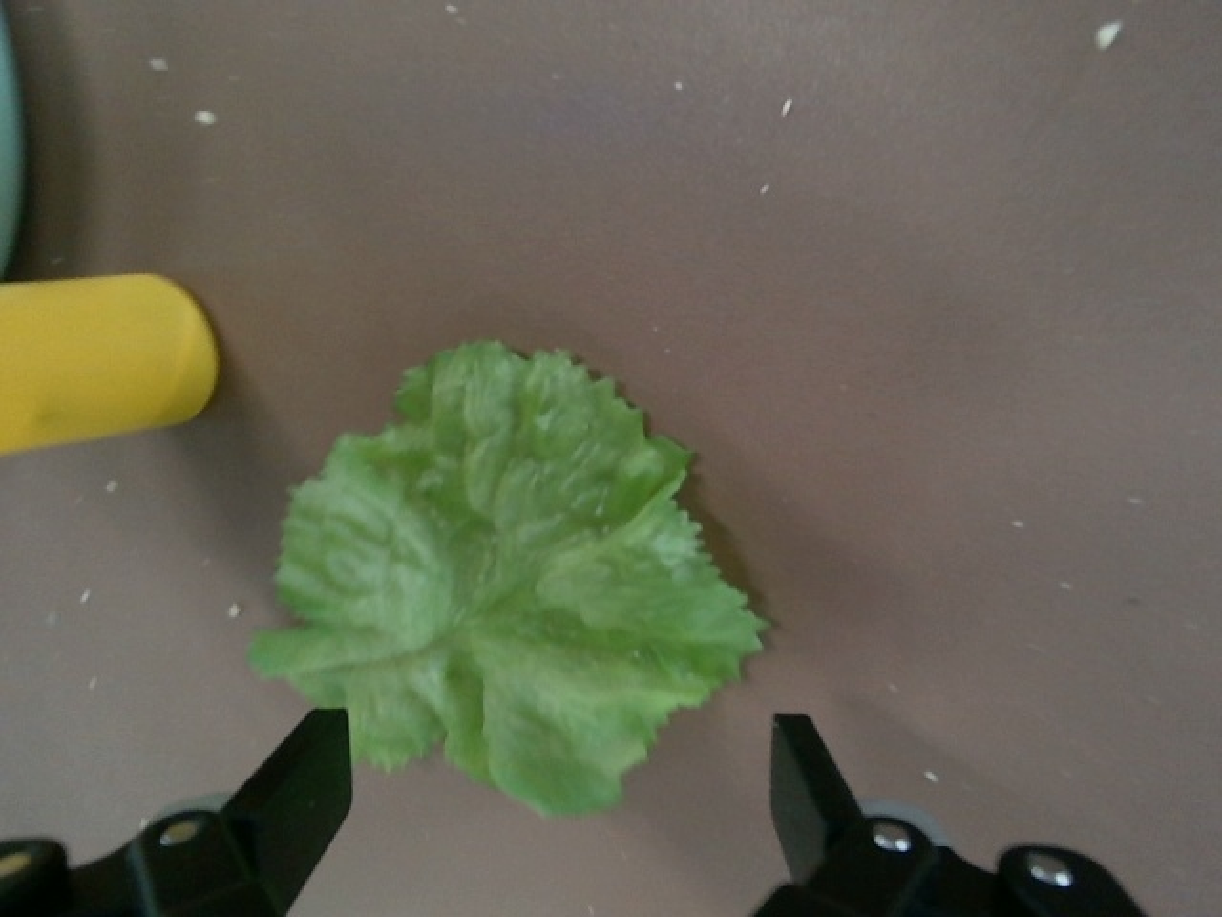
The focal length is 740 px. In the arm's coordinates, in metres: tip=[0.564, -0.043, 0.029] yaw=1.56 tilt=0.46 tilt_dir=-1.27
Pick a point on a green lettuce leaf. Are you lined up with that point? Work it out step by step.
Green lettuce leaf: pixel (506, 593)
Where the gripper would land: (611, 679)
Error right in the image: about -0.029 m
Error up in the image: about 0.019 m
Image right, in the arm's axes = (cos(yaw), sin(yaw)) = (cos(1.56), sin(1.56)) = (0.011, 1.000)
Image up, in the arm's axes = (-sin(yaw), cos(yaw)) = (-1.000, 0.011)
Move = error right * image right + error up * image up = -0.029 * (0.011, 1.000) + 0.019 * (-1.000, 0.011) = (-0.019, -0.029) m
Goal = tip + move = (0.564, -0.043) + (-0.019, -0.029) = (0.545, -0.072) m
Length of the move = sqrt((-0.019)^2 + (-0.029)^2) = 0.035 m
Lined up (within 0.02 m)? 0.035 >= 0.02, so no
